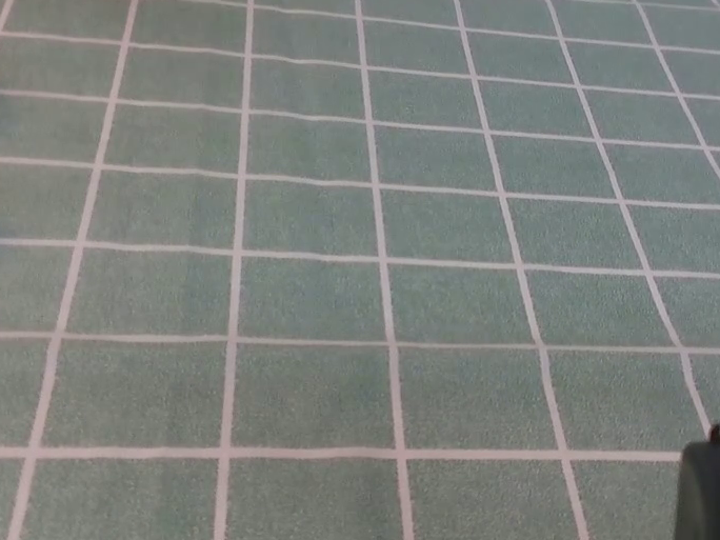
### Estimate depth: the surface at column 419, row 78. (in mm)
406mm

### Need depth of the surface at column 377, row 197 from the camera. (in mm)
346mm

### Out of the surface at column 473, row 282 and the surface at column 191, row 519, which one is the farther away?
the surface at column 473, row 282

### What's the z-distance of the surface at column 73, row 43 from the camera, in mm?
393mm

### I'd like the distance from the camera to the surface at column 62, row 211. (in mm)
322mm

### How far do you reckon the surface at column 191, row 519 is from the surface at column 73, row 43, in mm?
224mm

